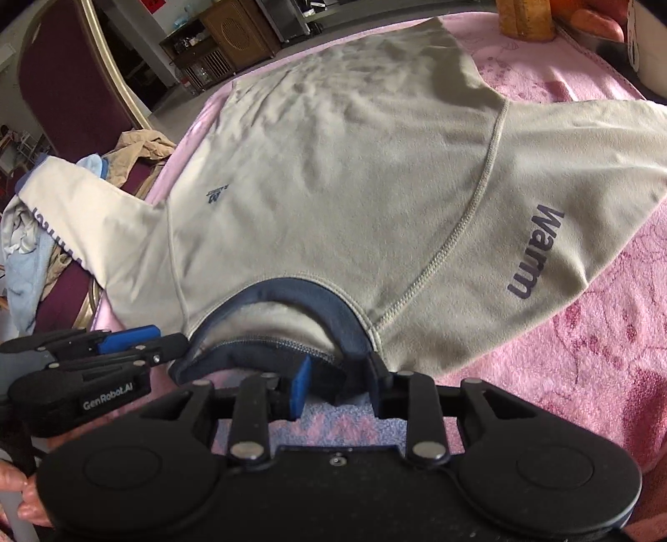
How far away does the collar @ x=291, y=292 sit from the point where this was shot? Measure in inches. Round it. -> Approx. 8 inches
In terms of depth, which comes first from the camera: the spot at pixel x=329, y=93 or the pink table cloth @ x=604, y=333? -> The pink table cloth @ x=604, y=333
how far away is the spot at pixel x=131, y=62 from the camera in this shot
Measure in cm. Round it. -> Approx. 250 centimeters
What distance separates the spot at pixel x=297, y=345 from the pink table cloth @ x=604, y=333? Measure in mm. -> Approx. 185 millimeters
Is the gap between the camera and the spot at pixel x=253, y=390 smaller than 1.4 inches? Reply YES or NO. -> NO
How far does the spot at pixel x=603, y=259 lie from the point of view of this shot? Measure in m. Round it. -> Approx. 0.14 meters
